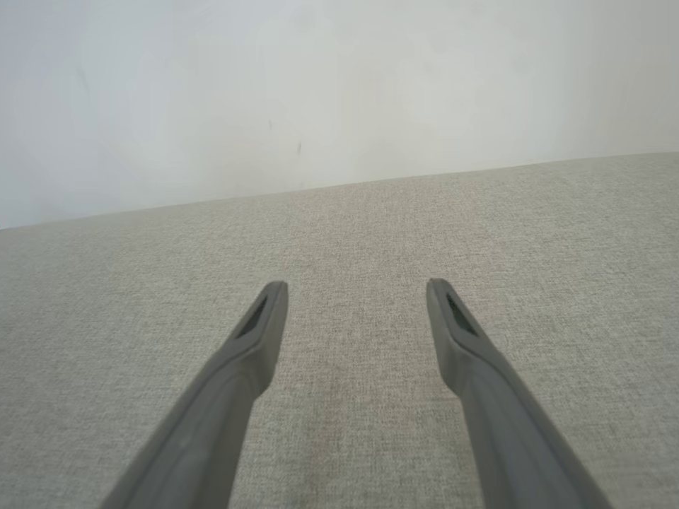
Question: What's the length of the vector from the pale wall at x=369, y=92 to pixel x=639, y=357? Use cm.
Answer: Somewhere around 42.4 cm.

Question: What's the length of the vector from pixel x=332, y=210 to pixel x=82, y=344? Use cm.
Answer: Somewhere around 19.4 cm.

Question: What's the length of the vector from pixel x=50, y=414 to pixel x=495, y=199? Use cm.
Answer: Somewhere around 30.7 cm.

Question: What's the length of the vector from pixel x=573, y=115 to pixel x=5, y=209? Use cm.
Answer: Somewhere around 91.1 cm.

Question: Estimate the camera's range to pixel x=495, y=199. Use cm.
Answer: I'd estimate 27.0 cm.

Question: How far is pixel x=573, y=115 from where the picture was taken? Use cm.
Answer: About 43.7 cm from the camera.

